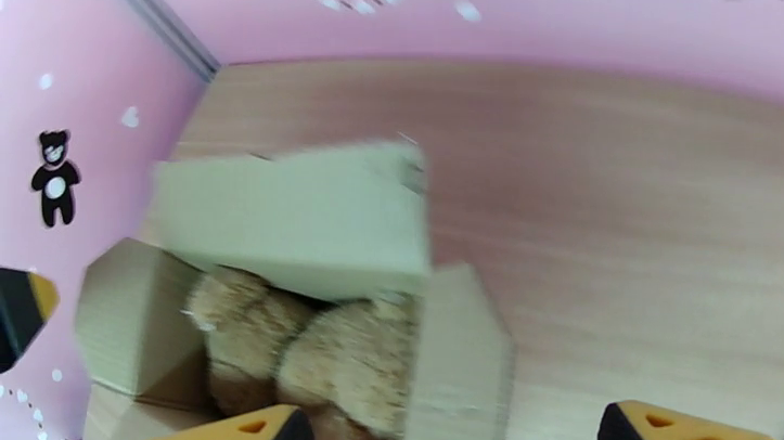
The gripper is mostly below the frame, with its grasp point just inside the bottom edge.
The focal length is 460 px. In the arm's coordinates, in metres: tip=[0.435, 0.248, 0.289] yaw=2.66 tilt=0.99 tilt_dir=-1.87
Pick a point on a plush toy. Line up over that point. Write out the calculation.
Plush toy: at (338, 362)
Where the gripper would land: (545, 426)
Offset right in the image ≈ -0.119 m
Offset up in the image ≈ 0.042 m
Image right, in the arm's axes = (cos(yaw), sin(yaw)) = (cos(2.66), sin(2.66)) = (-0.886, 0.463)
Image up, in the arm's axes = (-sin(yaw), cos(yaw)) = (-0.463, -0.886)
Move = offset right · image right + offset up · image up = -0.119 · (-0.886, 0.463) + 0.042 · (-0.463, -0.886) = (0.086, -0.092) m
New position = tip + move = (0.435, 0.248) + (0.086, -0.092) = (0.521, 0.156) m
Length of the move = √(0.086² + (-0.092)²) = 0.126 m
Already lined up (within 0.02 m)? 0.126 ≥ 0.02, so no
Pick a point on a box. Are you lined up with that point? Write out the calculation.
Box: at (345, 236)
Where the gripper would land: (545, 426)
Offset right in the image ≈ -0.091 m
Offset up in the image ≈ 0.103 m
Image right, in the arm's axes = (cos(yaw), sin(yaw)) = (cos(2.66), sin(2.66)) = (-0.886, 0.463)
Image up, in the arm's axes = (-sin(yaw), cos(yaw)) = (-0.463, -0.886)
Move = offset right · image right + offset up · image up = -0.091 · (-0.886, 0.463) + 0.103 · (-0.463, -0.886) = (0.033, -0.133) m
New position = tip + move = (0.435, 0.248) + (0.033, -0.133) = (0.468, 0.115) m
Length of the move = √(0.033² + (-0.133)²) = 0.137 m
Lined up (within 0.02 m)? 0.137 ≥ 0.02, so no
